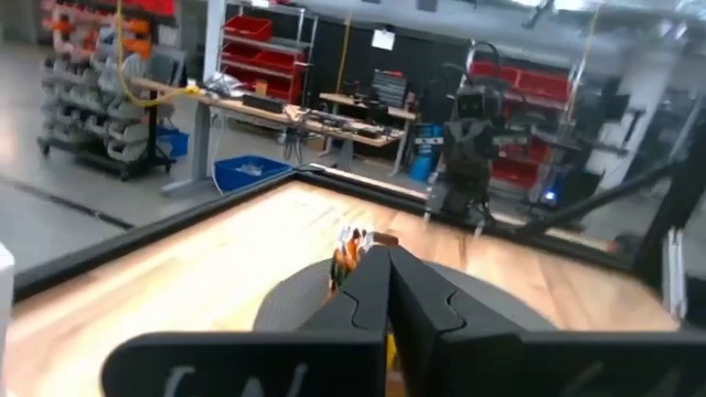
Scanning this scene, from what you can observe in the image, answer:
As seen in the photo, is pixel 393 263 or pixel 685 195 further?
pixel 685 195

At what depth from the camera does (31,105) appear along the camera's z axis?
3.673 metres

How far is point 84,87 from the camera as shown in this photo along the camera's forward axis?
2594 mm

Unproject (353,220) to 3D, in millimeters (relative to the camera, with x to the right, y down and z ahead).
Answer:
(-4, 33, 654)

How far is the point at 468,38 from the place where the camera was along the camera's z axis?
4373mm

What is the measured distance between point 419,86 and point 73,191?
3791mm

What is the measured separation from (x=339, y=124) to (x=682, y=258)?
71.01 inches

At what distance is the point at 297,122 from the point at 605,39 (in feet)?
11.271

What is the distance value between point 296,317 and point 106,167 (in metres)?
3.068

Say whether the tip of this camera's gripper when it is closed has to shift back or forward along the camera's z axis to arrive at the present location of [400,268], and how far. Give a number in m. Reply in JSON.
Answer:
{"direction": "back", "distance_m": 0.023}

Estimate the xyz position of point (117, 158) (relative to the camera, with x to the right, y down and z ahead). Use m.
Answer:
(-1.796, -0.328, 2.666)

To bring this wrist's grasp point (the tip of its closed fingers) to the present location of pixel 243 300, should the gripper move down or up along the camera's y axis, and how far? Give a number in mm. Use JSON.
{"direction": "down", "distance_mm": 86}

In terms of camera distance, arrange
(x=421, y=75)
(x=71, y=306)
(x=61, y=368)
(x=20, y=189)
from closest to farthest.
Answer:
(x=61, y=368) → (x=71, y=306) → (x=20, y=189) → (x=421, y=75)

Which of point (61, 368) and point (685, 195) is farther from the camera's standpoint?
point (685, 195)

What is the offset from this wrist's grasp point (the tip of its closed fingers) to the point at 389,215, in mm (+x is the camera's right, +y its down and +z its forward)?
(58, 9, 607)

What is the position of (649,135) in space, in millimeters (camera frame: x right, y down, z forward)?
(2951, -671, 3553)

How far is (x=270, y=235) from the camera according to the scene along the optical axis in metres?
0.534

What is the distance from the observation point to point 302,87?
494.6cm

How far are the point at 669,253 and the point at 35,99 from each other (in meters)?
5.195

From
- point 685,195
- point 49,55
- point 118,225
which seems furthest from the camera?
point 49,55

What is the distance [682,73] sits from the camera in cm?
340.0

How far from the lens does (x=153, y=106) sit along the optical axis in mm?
2717

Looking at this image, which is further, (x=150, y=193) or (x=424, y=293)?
(x=150, y=193)

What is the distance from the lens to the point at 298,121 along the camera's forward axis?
2117 millimetres

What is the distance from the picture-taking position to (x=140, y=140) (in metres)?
2.733

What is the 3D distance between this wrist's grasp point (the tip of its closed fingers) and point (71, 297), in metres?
0.366

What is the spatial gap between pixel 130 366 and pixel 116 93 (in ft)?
10.056
